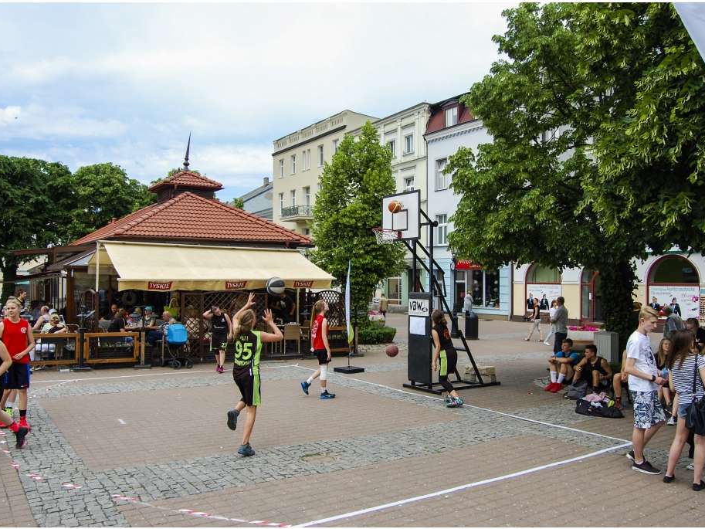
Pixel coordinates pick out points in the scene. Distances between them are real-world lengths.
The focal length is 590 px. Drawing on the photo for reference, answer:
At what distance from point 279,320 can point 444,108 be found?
23275mm

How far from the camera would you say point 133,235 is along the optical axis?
57.7 feet

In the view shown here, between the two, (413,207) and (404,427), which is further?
(413,207)

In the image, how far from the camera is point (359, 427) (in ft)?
28.5

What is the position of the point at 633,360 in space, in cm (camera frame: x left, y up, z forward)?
(-314, -107, 655)

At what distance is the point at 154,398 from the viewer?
35.7ft

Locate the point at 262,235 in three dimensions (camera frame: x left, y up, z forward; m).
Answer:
(3.00, 0.96, 20.00)

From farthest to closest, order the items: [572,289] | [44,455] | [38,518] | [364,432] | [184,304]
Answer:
[572,289] > [184,304] > [364,432] > [44,455] > [38,518]

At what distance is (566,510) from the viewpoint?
17.8 ft

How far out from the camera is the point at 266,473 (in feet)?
21.4

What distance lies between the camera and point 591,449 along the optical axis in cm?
756

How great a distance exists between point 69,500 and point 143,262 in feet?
36.1

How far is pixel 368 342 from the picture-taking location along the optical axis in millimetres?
20602

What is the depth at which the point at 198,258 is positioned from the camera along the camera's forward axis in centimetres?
1736

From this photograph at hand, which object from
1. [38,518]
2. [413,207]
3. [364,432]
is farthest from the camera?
[413,207]

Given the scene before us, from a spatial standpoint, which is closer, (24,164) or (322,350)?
(322,350)

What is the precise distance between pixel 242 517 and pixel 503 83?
10.1m

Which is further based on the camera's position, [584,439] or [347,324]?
[347,324]

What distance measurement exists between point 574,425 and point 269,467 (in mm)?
4805

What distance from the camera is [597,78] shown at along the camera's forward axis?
33.6 ft

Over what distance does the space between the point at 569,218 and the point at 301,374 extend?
696 centimetres

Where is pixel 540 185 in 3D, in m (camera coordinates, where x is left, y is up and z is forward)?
(-3.78, 1.58, 11.83)

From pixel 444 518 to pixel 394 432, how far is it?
3.17 metres
